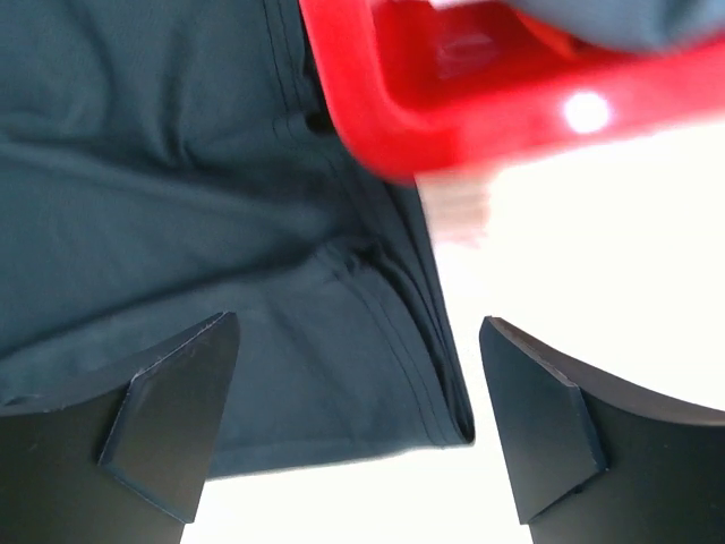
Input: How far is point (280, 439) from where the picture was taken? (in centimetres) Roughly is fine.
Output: 24 centimeters.
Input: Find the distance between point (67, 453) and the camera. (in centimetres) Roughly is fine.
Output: 7 centimeters.
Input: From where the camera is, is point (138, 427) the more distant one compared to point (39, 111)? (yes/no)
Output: No.
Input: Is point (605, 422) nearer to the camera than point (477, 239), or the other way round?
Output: Point (605, 422).
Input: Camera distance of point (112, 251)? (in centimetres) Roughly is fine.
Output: 21 centimeters.
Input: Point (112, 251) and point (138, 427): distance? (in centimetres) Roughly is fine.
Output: 16 centimeters.
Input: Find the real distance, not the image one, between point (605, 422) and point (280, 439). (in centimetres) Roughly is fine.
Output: 20 centimeters.
